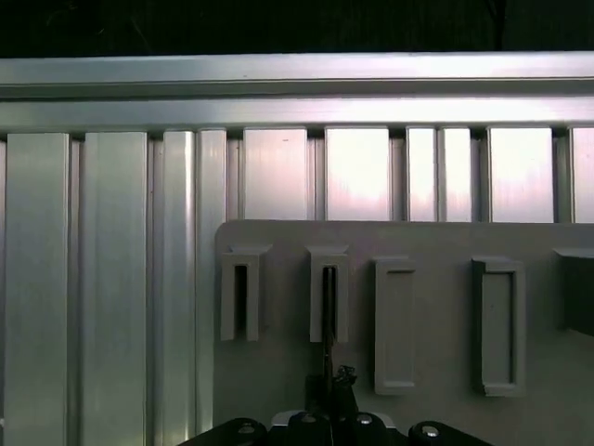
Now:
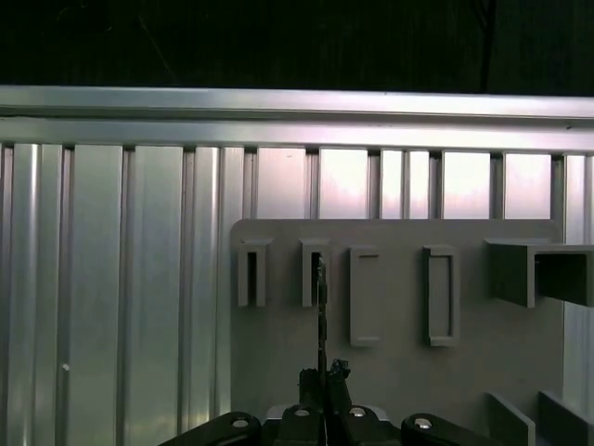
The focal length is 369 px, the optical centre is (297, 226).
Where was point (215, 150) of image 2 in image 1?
[189, 134]
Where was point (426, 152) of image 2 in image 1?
[466, 130]
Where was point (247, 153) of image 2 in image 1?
[231, 139]
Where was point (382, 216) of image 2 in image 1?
[411, 218]
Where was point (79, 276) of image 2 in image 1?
[14, 305]
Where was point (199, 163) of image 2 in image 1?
[168, 153]
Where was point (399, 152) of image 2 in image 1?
[430, 131]
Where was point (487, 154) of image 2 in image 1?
[548, 130]
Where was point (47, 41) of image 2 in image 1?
[37, 46]
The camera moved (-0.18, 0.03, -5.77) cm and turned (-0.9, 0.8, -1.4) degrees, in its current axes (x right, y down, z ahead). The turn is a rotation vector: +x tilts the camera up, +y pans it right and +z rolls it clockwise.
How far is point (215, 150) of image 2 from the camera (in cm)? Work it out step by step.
Match in image 1: (189, 134)
Lens distortion: small
With the camera's turn undone = (189, 134) rotated by (0.9, -0.8, 1.4) degrees = (185, 125)
Parallax in x = 185 − 215 = -30 px
Pixels from centre = 185 − 297 = -112 px
Depth = (focal length × move right − pixels from centre × move ahead) ÷ parallax = (369 × (-0.18) − (-112) × (-5.77)) ÷ (-30) = (-66.42 − 646.24) ÷ (-30) = -712.66 ÷ (-30) = 23.8 cm
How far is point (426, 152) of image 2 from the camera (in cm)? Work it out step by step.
Match in image 1: (466, 130)
Lens distortion: small
With the camera's turn undone = (466, 130) rotated by (0.9, -0.8, 1.4) degrees = (463, 129)
Parallax in x = 463 − 426 = 37 px
Pixels from centre = 463 − 297 = 166 px
Depth = (focal length × move right − pixels from centre × move ahead) ÷ parallax = (369 × (-0.18) − 166 × (-5.77)) ÷ 37 = (-66.42 − (-957.82)) ÷ 37 = 891.4 ÷ 37 = 24.1 cm
